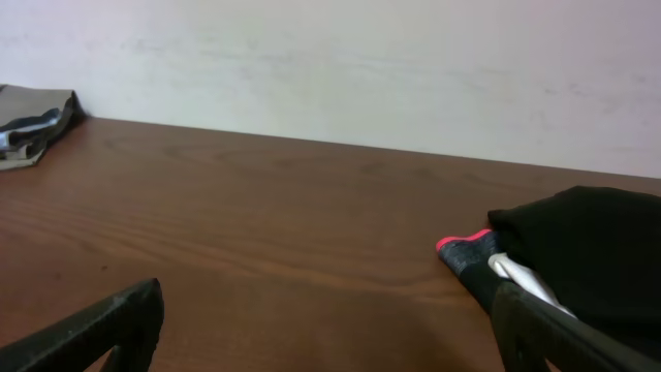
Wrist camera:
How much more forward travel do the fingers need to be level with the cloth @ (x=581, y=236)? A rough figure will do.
18cm
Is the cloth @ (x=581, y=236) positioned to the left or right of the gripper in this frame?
right
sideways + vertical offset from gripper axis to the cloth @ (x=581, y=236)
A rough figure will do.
23cm right; 10cm down
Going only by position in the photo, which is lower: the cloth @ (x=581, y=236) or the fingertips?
the fingertips
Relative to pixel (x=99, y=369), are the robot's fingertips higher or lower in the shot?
higher
